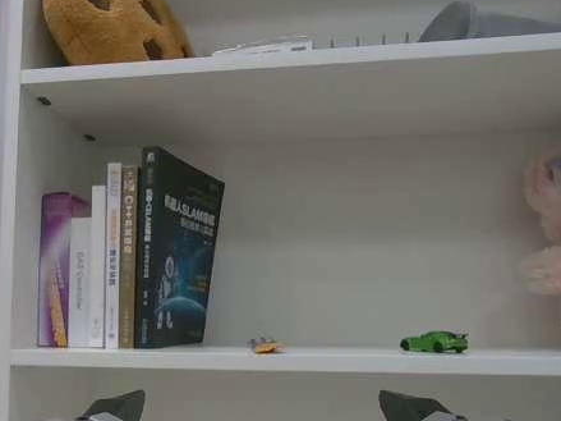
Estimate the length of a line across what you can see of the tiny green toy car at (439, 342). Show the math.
Physical size ≈ 7.6 cm
Edge pixels: (400, 342), (467, 342)
Size in pixels = 467 - 400 = 67 px
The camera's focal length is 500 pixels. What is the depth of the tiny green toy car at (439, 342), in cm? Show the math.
Depth = focal length × physical size / size in pixels = 500 × 7.6 / 67 = 56.7 cm
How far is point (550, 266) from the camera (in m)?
0.613
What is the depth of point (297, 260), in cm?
79.0
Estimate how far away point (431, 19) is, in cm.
78.7
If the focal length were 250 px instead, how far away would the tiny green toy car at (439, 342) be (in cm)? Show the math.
Depth = focal length × physical size / size in pixels = 250 × 7.6 / 67 = 28.4 cm
